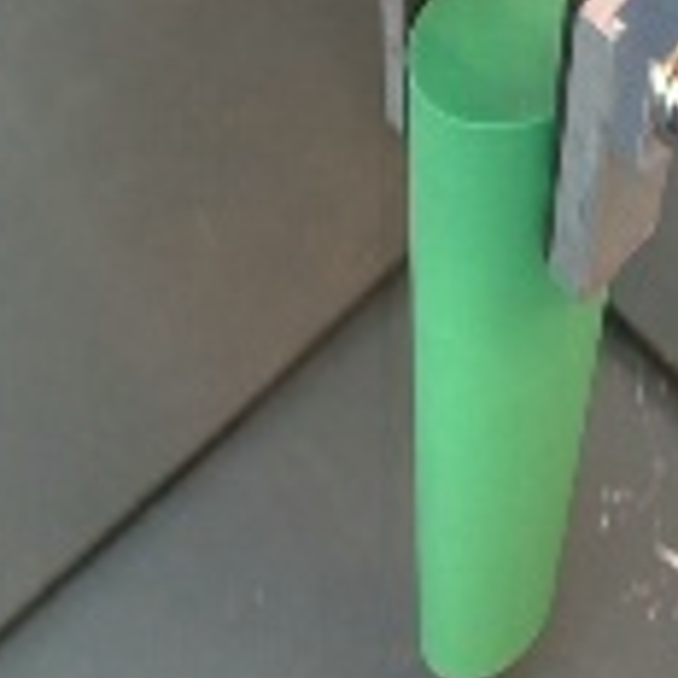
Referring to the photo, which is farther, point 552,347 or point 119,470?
point 119,470

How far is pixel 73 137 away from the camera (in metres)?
0.301

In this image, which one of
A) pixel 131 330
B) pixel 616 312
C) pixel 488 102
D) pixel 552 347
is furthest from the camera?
pixel 616 312

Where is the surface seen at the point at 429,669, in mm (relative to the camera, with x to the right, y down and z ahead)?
(28, 76, 281)

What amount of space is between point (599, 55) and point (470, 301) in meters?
0.050

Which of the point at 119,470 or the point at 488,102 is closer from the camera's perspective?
the point at 488,102

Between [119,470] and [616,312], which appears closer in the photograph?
[119,470]

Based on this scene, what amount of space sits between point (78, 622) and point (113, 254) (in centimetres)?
8.9

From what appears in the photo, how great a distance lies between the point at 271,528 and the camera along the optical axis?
1.015 ft

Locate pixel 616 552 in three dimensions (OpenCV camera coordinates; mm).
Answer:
(91, 52, 291)

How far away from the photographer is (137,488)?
312 millimetres

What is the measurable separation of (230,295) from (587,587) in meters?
0.141

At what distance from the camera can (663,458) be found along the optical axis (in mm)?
305

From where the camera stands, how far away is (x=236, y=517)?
314 mm

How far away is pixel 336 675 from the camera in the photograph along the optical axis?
284 millimetres

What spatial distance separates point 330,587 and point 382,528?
0.075 feet

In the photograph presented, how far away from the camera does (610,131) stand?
0.381 ft

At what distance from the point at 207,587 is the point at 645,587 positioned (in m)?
0.141

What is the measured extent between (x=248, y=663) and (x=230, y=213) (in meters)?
0.114

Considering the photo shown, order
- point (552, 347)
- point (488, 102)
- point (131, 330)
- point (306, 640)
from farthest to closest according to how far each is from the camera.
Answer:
point (131, 330), point (306, 640), point (552, 347), point (488, 102)

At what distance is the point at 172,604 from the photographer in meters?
0.301

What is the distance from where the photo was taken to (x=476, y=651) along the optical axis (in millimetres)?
242

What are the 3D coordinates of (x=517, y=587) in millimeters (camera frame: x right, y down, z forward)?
(44, 46, 222)
